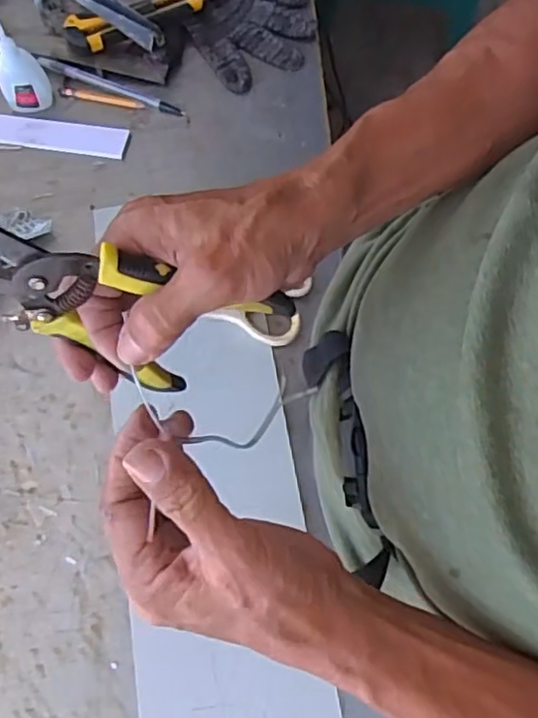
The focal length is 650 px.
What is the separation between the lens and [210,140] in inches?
23.62

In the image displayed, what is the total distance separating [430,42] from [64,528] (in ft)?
4.869

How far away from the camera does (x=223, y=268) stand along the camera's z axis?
273 millimetres

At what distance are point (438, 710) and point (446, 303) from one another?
6.85 inches

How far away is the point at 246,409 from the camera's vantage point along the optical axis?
22.19 inches

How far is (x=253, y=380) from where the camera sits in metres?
0.564

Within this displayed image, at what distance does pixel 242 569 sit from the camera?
27.2 centimetres

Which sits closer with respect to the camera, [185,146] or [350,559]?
[350,559]

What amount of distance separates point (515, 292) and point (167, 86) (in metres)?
0.451

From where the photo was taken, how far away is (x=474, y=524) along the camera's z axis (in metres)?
0.293

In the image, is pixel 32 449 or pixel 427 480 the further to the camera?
pixel 32 449

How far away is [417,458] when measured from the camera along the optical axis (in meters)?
0.320

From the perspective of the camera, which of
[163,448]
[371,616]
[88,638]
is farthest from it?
[88,638]

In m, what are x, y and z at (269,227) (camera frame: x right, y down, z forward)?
(0.000, -0.059, 0.283)

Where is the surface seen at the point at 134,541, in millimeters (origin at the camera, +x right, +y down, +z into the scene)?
(-61, 81, 299)

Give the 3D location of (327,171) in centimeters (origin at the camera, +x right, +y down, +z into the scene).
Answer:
(2.7, -8.9, 30.3)

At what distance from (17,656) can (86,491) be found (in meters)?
0.122

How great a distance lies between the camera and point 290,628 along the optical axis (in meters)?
0.283

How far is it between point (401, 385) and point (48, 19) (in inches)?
21.60

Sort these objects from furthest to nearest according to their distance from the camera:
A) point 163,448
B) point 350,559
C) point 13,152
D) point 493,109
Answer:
point 13,152 > point 350,559 > point 493,109 > point 163,448

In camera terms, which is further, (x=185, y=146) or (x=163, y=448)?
(x=185, y=146)

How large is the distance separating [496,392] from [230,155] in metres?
0.397

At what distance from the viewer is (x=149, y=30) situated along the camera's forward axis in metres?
0.578
